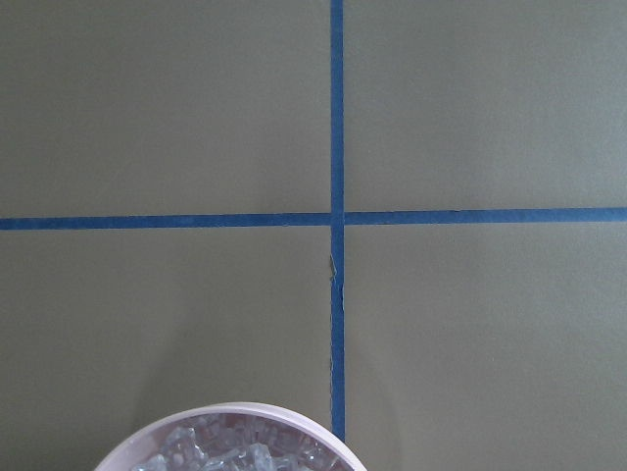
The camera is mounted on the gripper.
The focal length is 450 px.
How far does the camera sit from point (567,342)?
Answer:
~0.334m
In this picture, how far from the camera is point (222,331)?
Answer:
~0.357m
Estimate, in the real 3D scene, the distance from point (87,389) to point (222,331).
Answer:
~0.120m
Point (132,347) — depth?
Answer:
~0.363m
Would you say point (128,17) lies more than 0.57m from where the camera is? Return a boolean.
Answer:
false
From this vantage point, how far off is point (337,281)?
Answer:
~0.352m
Quick one: depth of point (307,81)?
Answer:
~0.368m
Find the distance between point (87,389) and the camera.
Answer:
~0.363m
